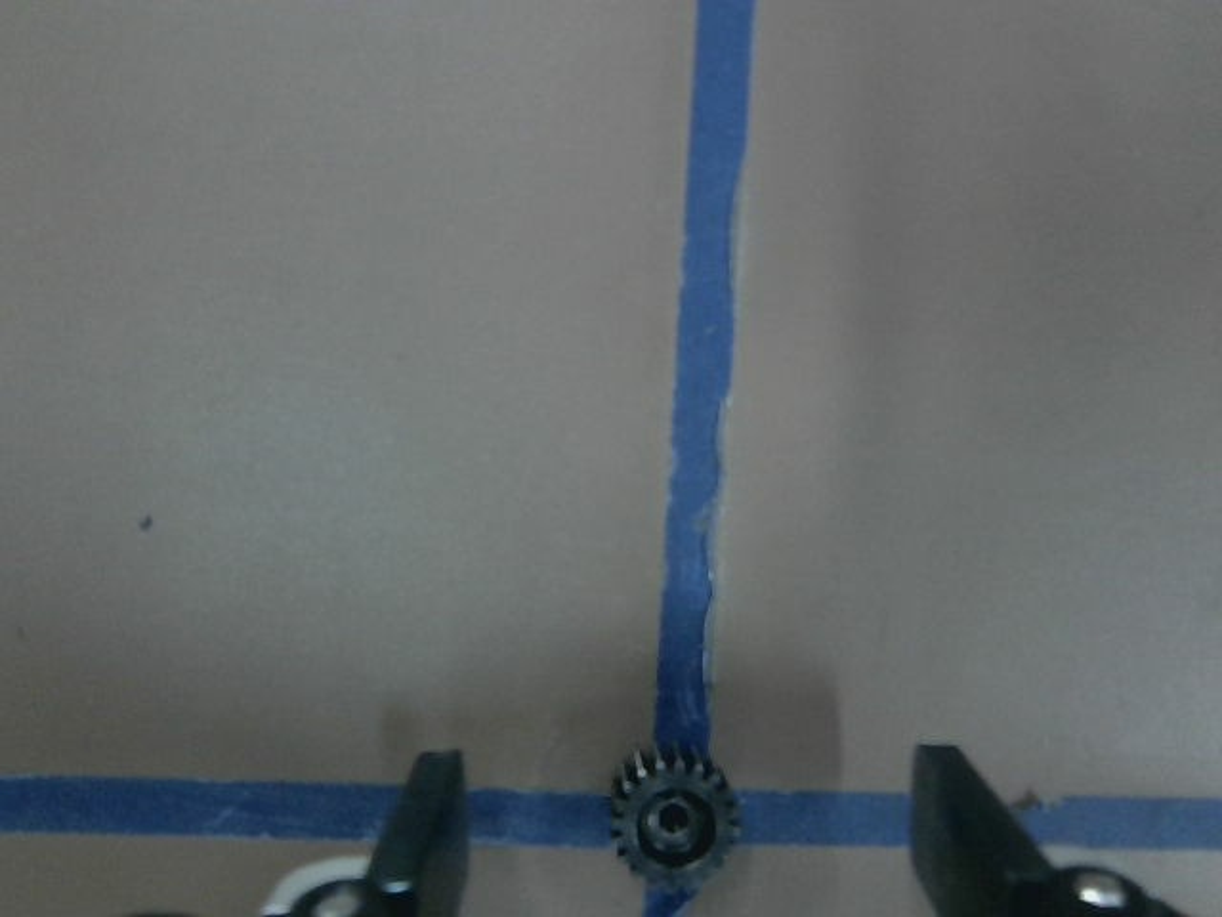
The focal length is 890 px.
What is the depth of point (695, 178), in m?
0.153
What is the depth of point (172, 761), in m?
0.152
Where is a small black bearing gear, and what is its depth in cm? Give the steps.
Pixel: (673, 797)
Opposite edges: (611, 820), (737, 820)
Apparent size = 737 − 611 = 126 px
Real size ≈ 2.2 cm
Depth = focal length × real size ÷ apparent size = 890 × 2.2 ÷ 126 = 15.5 cm
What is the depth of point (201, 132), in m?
0.147
